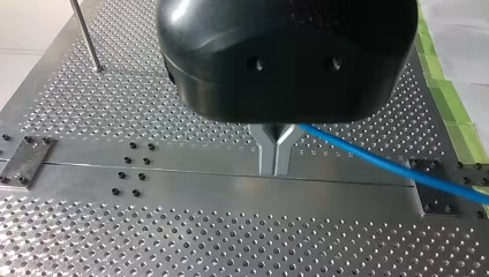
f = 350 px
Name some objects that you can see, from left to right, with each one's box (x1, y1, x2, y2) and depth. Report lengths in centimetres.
1. metal plate: [0, 165, 489, 276], 48.6 cm
2. metal rod: [70, 0, 103, 73], 68.8 cm

